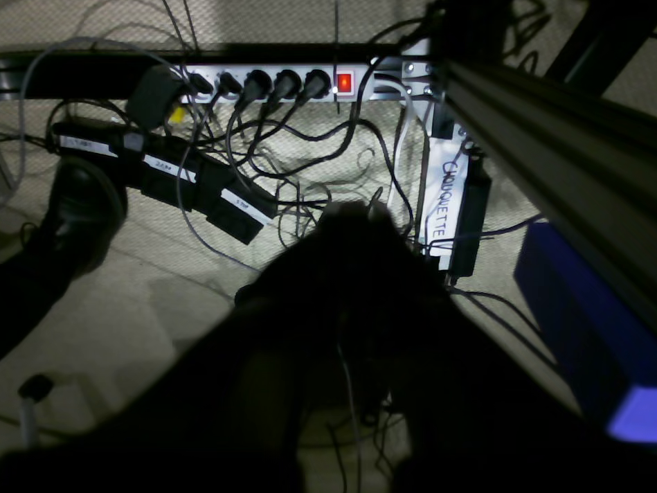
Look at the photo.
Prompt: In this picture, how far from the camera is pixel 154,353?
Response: 111.5 cm.

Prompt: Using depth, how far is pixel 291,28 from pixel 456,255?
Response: 50.4 cm.

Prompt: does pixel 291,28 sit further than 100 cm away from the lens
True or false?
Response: False.

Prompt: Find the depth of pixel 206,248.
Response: 91.2 cm.

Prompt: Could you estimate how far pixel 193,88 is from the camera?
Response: 61.1 cm.

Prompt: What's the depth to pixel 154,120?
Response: 62.7 cm.

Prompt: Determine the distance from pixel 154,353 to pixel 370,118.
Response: 89.3 cm.

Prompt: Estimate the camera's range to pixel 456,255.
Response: 72.9 cm.

